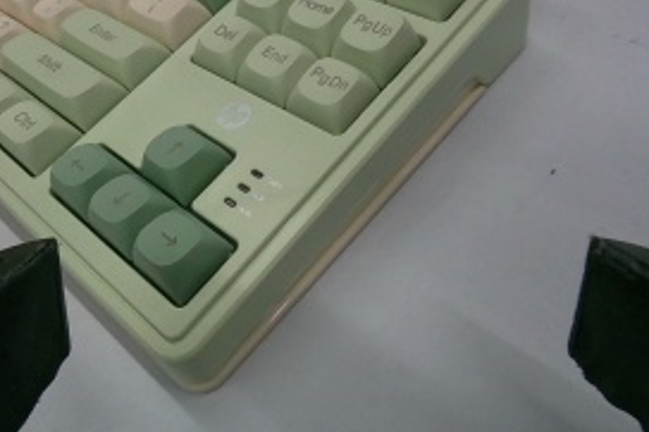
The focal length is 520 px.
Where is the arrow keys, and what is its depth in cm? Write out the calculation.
Location: (144, 204)
Endpoints: (102, 236), (148, 184)
Apparent size = √((148 − 102)² + (236 − 184)²) = 69 px
True size ≈ 1.7 cm
Depth = focal length × true size ÷ apparent size = 520 × 1.7 ÷ 69 = 12.8 cm
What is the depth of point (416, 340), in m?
0.12
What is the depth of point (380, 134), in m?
0.13
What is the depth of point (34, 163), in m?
0.15
